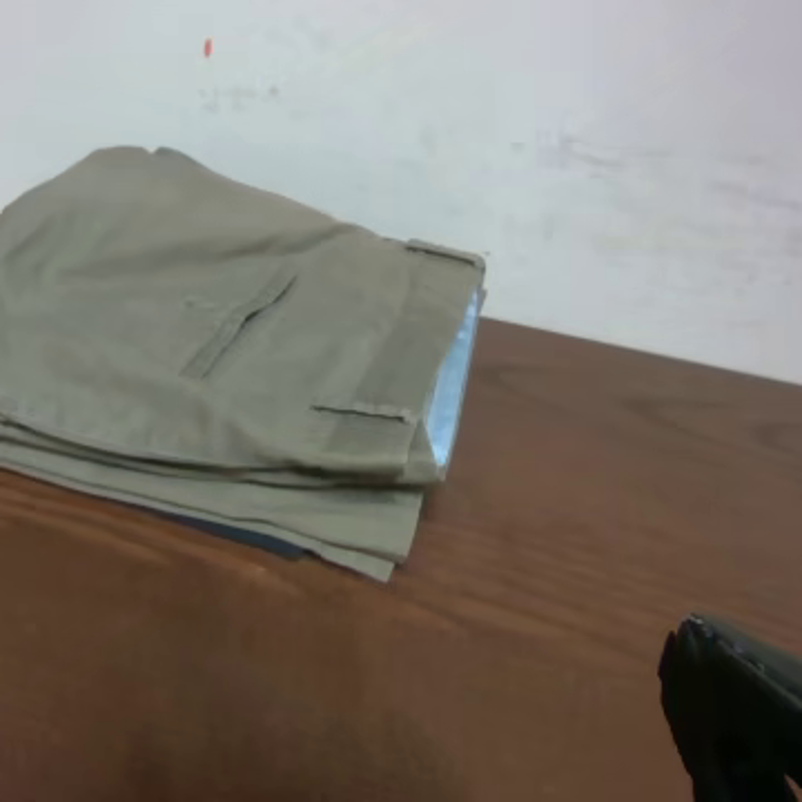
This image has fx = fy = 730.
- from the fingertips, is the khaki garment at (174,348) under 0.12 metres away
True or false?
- False.
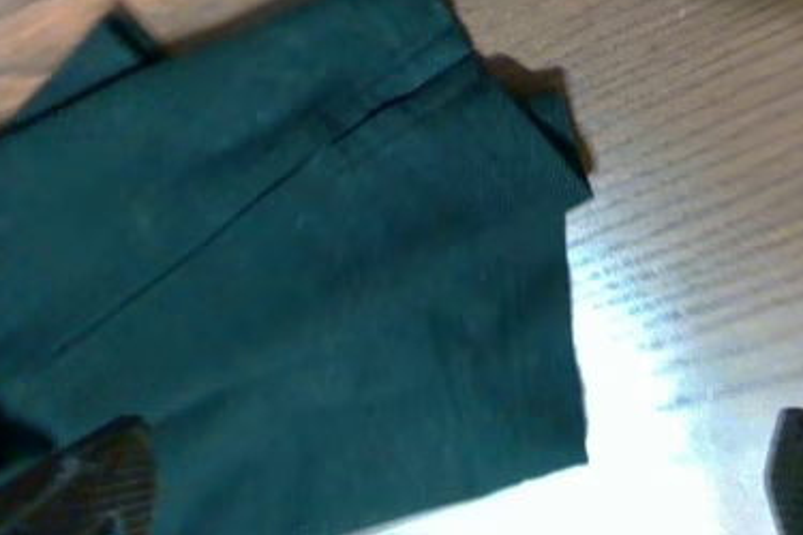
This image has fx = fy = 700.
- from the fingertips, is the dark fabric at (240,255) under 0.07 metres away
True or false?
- False.
